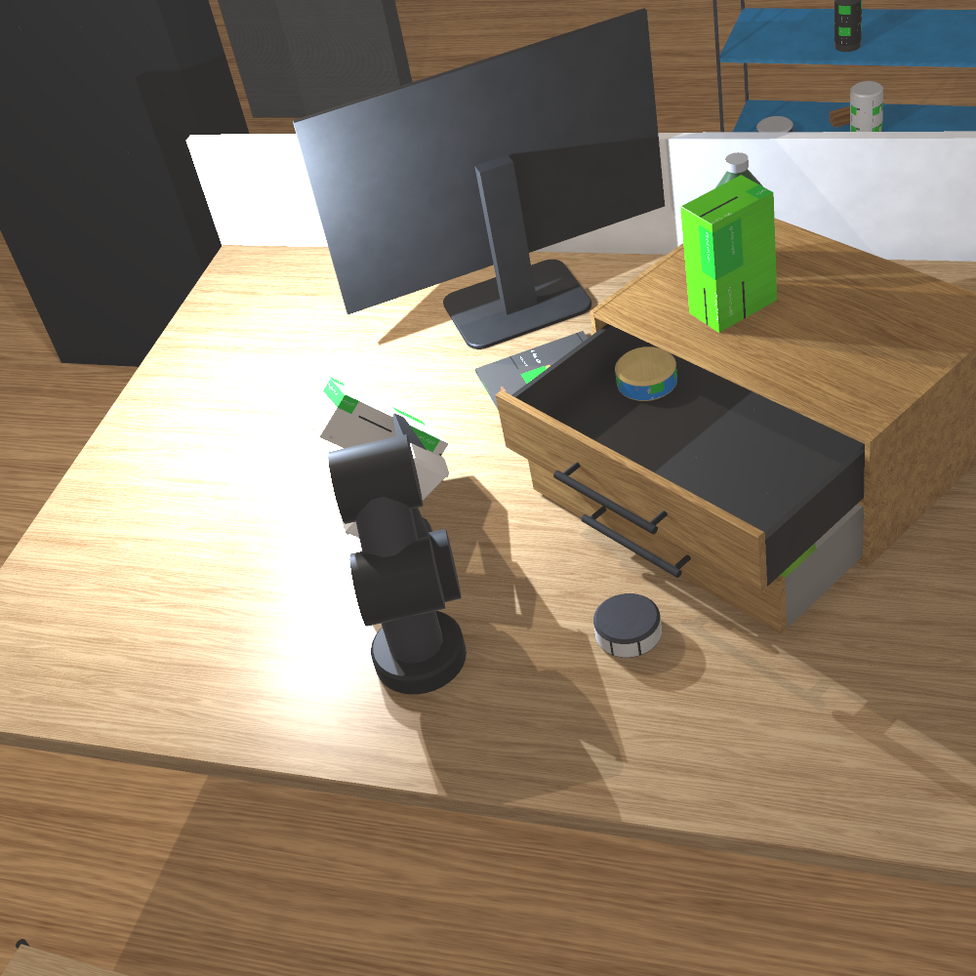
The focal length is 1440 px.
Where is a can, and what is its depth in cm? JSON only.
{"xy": [646, 374], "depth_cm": 198.7}
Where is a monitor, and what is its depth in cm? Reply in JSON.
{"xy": [489, 176], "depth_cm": 220.8}
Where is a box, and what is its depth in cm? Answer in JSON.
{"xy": [361, 419], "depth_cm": 197.3}
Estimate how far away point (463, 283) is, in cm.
248.6
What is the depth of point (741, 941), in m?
2.49
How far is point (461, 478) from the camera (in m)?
2.12
